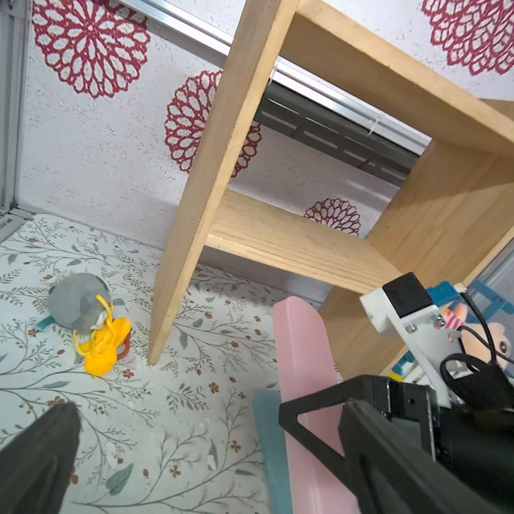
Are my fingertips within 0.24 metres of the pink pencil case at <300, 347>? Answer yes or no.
yes
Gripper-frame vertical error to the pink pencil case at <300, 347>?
0.099 metres down
